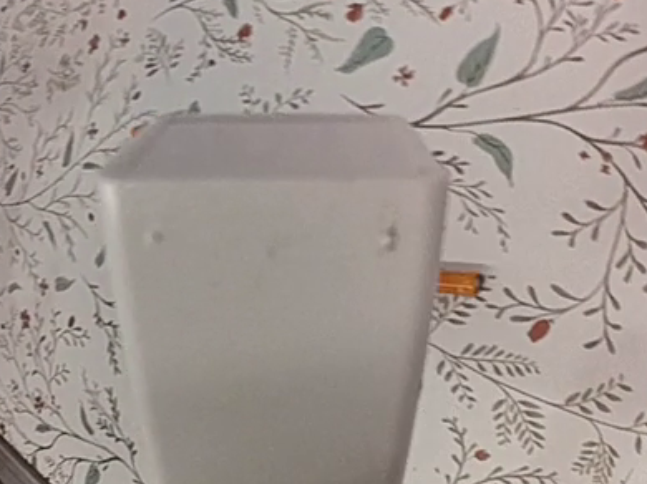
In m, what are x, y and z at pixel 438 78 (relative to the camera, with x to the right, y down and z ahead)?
(0.055, -0.077, 0.257)

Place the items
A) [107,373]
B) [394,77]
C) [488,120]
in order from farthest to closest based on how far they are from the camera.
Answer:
[107,373]
[394,77]
[488,120]

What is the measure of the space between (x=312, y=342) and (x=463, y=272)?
0.201m

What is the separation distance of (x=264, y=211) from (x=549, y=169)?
21.0 centimetres

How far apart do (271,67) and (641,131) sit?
20.1 centimetres

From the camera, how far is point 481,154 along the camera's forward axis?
243 millimetres

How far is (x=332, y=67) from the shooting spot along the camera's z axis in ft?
0.951

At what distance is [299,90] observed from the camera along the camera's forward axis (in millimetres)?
301

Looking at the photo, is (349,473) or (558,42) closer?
(349,473)

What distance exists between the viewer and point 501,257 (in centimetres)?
23.6

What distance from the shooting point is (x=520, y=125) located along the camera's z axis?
0.768 ft

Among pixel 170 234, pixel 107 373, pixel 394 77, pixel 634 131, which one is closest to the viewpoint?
pixel 170 234

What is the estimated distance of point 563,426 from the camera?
214mm

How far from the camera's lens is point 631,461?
0.645 ft

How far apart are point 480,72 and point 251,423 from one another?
0.229m

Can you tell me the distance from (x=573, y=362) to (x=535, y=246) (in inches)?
2.00

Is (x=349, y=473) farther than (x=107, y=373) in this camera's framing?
No

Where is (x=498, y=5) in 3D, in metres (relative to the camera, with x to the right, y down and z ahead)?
(0.083, -0.109, 0.241)

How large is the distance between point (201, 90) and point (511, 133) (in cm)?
19.9

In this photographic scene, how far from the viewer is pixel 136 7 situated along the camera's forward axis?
0.392 metres

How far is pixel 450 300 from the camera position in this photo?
0.248m

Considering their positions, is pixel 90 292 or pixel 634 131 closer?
pixel 634 131

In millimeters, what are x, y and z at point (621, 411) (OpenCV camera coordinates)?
(122, 68, 202)
